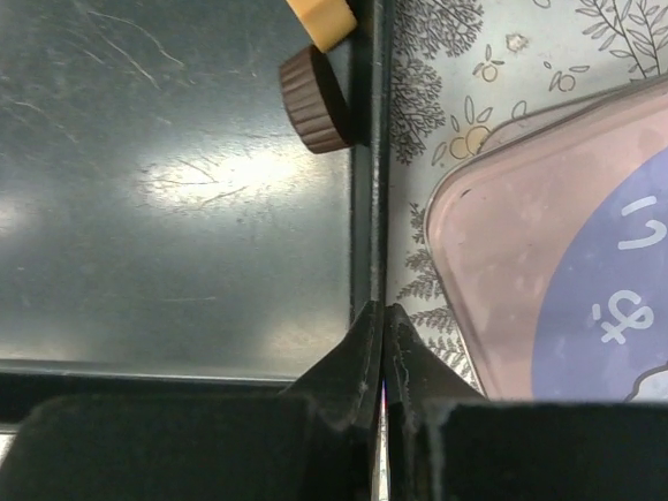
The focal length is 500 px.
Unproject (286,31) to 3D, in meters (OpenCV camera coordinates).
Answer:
(-0.017, -0.079, 0.183)

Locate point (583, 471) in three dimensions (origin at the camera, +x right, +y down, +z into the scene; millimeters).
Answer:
(15, 14, 29)

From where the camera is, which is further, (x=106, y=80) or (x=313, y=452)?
(x=106, y=80)

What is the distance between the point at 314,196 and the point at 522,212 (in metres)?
0.086

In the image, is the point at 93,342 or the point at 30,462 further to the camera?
the point at 93,342

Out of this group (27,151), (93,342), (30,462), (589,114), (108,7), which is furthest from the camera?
(93,342)

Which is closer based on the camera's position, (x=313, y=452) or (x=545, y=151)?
(x=313, y=452)

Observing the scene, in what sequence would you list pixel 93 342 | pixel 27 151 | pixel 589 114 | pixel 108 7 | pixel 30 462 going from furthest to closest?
pixel 93 342, pixel 27 151, pixel 108 7, pixel 589 114, pixel 30 462

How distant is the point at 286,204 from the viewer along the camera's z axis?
0.202 meters

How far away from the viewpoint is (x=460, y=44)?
0.578 ft

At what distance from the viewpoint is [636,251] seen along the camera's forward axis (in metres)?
0.138

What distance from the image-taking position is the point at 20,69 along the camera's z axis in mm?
201

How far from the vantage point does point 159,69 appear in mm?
194

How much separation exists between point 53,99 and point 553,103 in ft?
0.625

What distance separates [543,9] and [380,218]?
0.308 ft

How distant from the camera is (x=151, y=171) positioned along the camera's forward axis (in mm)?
206

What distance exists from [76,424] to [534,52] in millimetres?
185

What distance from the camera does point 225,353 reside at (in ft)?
0.741

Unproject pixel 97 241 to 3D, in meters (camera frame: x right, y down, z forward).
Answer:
(-0.098, -0.004, 0.218)

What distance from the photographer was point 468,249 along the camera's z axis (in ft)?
0.483

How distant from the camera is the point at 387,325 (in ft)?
0.391

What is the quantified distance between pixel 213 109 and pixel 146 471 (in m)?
0.180

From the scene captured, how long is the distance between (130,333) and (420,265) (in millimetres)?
131
